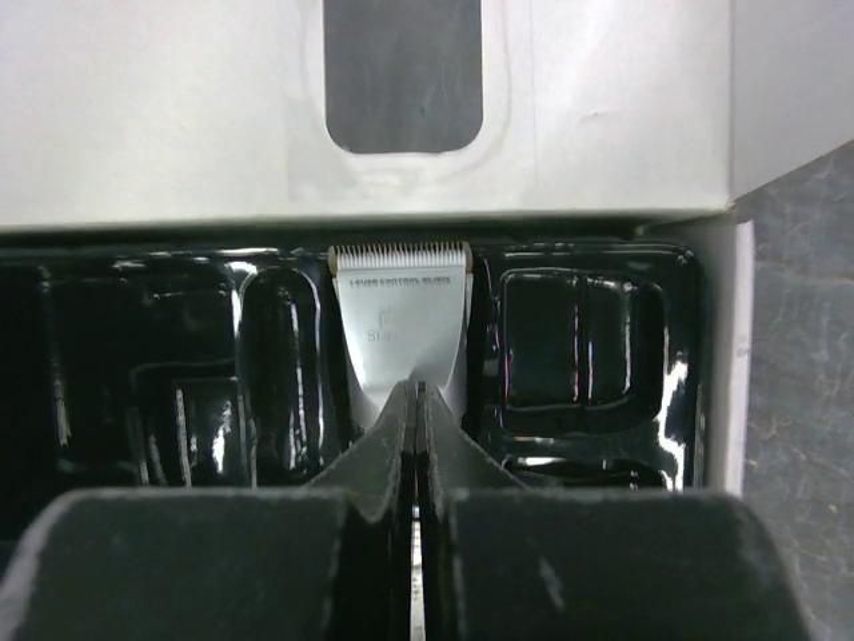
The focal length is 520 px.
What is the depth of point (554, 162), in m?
0.15
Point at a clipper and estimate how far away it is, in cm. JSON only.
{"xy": [404, 294], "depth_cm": 15.2}
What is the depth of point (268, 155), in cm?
15.0
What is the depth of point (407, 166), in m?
0.15
